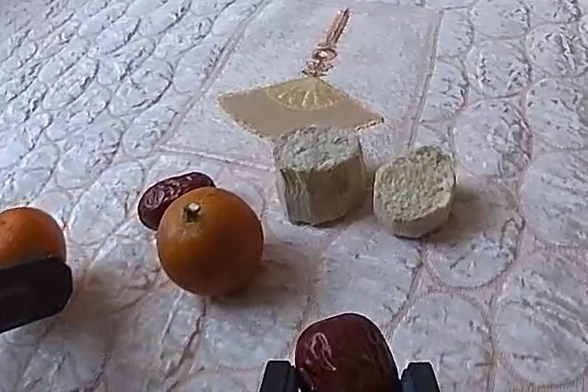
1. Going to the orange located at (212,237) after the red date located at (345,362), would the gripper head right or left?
left
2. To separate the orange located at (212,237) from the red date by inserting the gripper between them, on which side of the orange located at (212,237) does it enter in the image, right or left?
right
